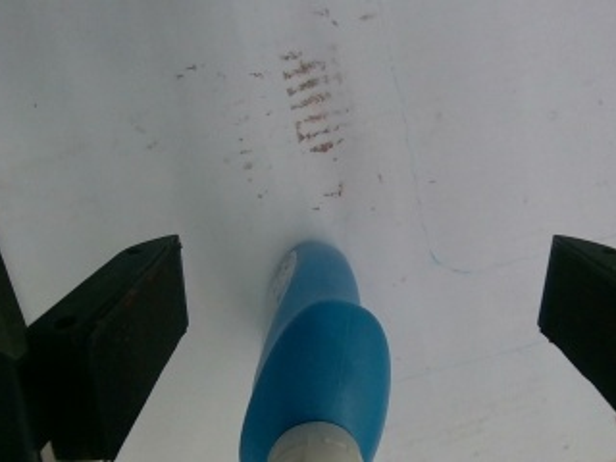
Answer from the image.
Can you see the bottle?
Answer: Yes.
